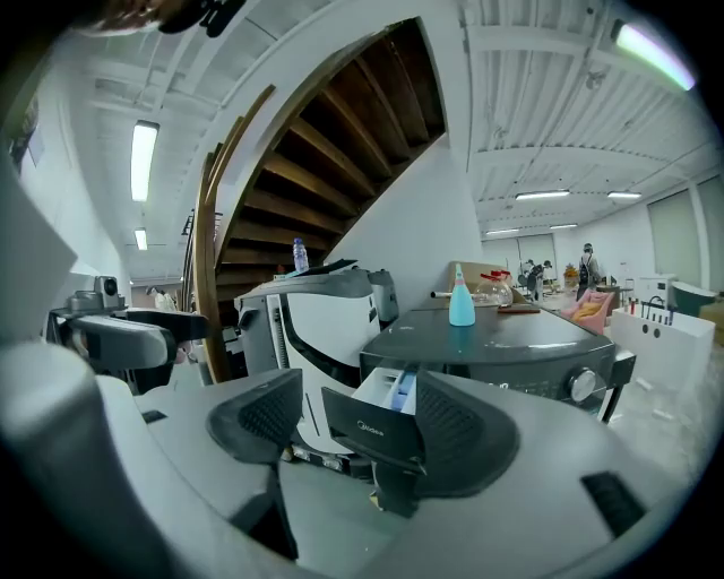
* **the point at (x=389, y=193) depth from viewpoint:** 176 centimeters.
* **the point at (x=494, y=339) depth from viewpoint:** 34 centimeters.
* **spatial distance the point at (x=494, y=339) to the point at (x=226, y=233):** 156 centimeters.
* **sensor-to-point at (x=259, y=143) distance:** 76 centimeters.
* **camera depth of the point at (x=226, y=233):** 101 centimeters.
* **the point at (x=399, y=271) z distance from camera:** 181 centimeters.
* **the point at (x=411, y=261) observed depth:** 176 centimeters.
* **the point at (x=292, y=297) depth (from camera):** 64 centimeters.
